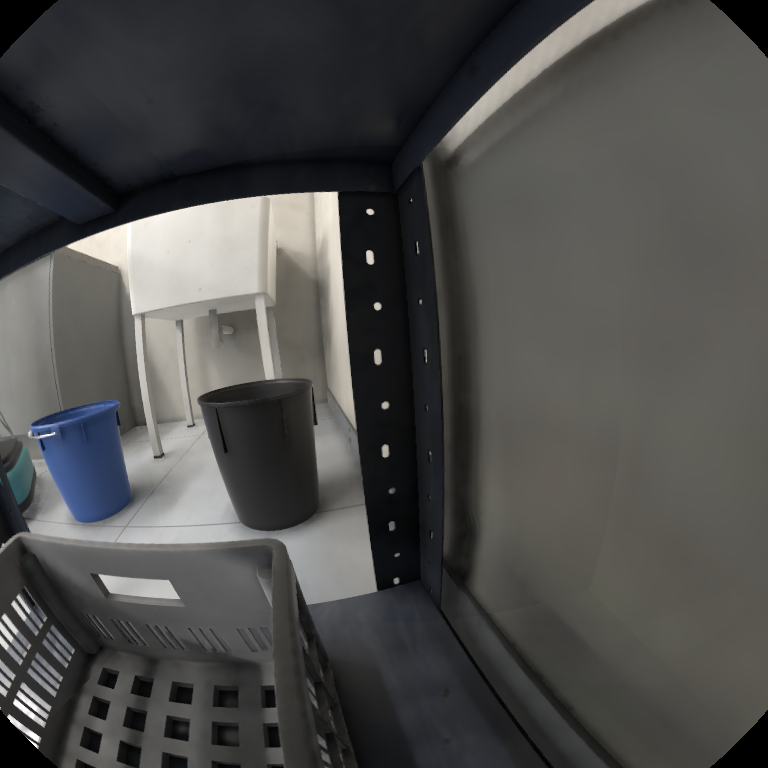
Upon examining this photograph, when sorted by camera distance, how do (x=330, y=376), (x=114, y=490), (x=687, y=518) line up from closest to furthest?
(x=687, y=518) < (x=114, y=490) < (x=330, y=376)

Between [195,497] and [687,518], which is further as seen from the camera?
[195,497]

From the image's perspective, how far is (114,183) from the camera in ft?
0.484

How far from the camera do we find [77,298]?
804mm

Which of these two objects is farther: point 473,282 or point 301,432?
point 301,432

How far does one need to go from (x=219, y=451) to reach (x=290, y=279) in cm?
118.0

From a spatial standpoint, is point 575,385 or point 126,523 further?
point 126,523

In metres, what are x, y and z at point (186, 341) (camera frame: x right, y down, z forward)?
(-1.028, -0.221, 1.340)

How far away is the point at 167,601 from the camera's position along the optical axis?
0.529ft

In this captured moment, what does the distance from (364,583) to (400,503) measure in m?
0.203

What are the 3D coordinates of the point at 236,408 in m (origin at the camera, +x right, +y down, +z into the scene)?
(-0.243, 0.040, 0.458)

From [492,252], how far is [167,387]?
1.692 metres

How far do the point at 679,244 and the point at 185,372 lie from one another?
1.573 m

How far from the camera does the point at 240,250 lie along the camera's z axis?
847mm

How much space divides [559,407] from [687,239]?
110 mm

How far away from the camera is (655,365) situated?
3.51 inches

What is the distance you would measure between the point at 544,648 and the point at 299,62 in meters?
0.423

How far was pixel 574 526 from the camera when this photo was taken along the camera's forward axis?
13.7 cm

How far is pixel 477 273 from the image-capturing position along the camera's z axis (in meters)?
0.208

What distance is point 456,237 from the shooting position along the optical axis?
0.738ft

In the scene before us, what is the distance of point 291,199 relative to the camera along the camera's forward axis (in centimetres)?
137.3

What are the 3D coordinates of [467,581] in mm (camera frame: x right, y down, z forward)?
(90, 213, 270)

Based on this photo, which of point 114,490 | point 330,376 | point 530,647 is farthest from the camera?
point 330,376
